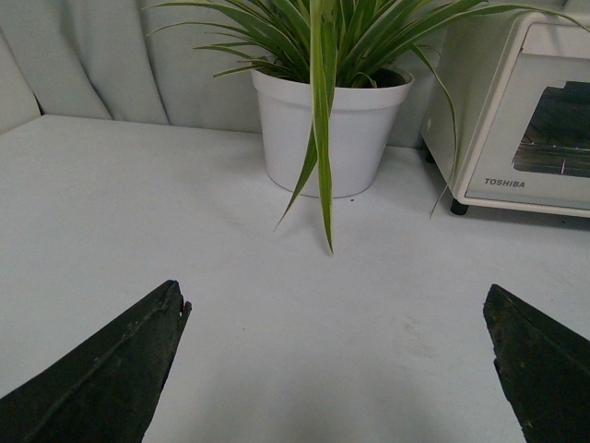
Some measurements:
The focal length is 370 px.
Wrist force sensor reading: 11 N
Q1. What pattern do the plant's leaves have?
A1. Green with pale lengthwise stripes

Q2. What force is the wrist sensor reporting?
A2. The wrist sensor is reporting a force of 11 N.

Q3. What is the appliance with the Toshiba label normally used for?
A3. It is normally used for heating or toasting food.

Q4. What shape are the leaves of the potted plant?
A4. Long, narrow and pointed

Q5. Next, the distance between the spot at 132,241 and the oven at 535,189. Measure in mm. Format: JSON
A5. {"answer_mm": 391}

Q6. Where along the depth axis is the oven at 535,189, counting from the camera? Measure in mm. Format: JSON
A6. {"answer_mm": 360}

